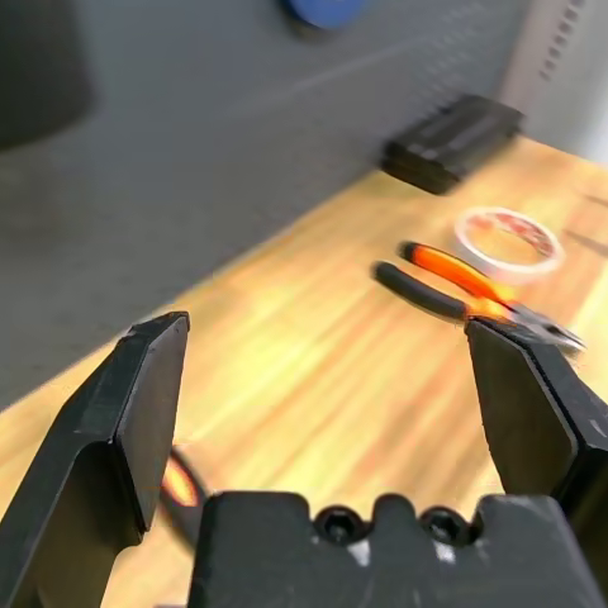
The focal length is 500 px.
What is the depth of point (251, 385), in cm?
31.9
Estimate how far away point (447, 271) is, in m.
0.396
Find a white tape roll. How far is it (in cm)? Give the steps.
Pixel: (500, 218)
Edge pixels: (460, 217), (550, 272)
Span in pixels = sqrt((550 - 460)**2 + (272 - 217)**2) = 105 px
Physical span ~ 9.1 cm
Distance = focal length * physical span / span in pixels = 500 * 9.1 / 105 = 43.3 cm
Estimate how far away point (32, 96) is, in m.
0.120
